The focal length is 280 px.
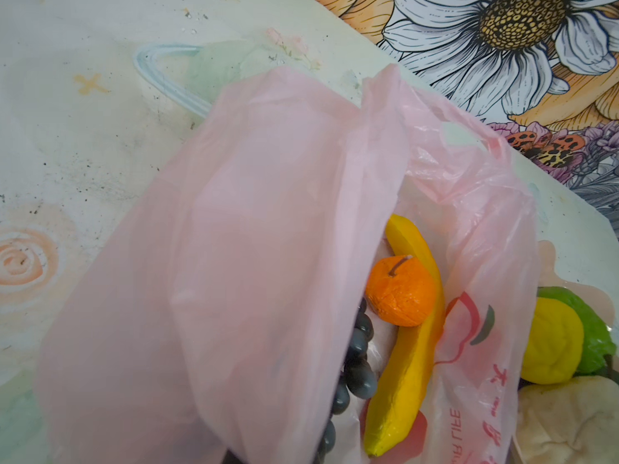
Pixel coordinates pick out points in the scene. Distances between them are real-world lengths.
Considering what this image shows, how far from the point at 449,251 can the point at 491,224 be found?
0.038 meters

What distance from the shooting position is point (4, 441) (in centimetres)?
11.5

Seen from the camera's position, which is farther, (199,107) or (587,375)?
(587,375)

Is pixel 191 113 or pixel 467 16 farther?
pixel 467 16

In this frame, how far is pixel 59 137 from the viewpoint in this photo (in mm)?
166

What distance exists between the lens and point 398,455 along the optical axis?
0.205 metres

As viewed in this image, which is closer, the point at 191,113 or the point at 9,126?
the point at 9,126

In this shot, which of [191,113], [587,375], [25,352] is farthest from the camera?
[587,375]

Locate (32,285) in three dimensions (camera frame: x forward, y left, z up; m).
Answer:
(0.136, 0.152, -0.028)

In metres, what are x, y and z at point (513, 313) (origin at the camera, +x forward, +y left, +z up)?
(0.229, -0.144, -0.054)

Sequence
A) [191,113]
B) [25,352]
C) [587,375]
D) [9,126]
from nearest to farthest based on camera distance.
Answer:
[25,352], [9,126], [191,113], [587,375]

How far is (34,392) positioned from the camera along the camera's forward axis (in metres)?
0.124

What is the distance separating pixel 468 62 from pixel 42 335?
24.31 inches

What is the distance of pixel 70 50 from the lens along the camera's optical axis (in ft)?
0.622

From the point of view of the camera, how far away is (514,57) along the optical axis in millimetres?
481

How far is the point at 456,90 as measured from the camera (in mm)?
533

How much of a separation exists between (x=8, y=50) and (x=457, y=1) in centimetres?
52.7

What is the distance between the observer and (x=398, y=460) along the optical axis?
0.668ft

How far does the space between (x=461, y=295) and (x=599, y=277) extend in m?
0.490

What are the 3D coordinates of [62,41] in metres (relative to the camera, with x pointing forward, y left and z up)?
(0.188, 0.192, 0.139)

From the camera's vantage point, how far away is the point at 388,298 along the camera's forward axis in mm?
233

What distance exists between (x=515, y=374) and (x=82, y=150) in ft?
1.064

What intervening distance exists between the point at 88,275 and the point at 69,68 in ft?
0.510
